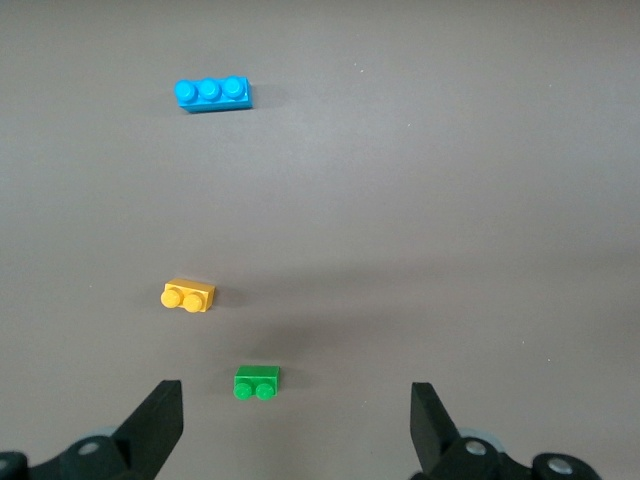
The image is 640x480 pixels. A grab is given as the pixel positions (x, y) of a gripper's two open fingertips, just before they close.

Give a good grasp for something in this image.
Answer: [[188, 314], [191, 272]]

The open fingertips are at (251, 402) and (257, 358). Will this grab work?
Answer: Yes

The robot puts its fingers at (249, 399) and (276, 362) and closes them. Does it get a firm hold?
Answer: Yes

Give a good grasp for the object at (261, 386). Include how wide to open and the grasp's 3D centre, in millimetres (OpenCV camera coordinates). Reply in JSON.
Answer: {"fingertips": [[229, 378], [284, 382]], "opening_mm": 83, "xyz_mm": [-100, 207, 589]}

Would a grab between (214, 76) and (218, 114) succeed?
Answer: Yes

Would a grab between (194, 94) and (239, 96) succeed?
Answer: No

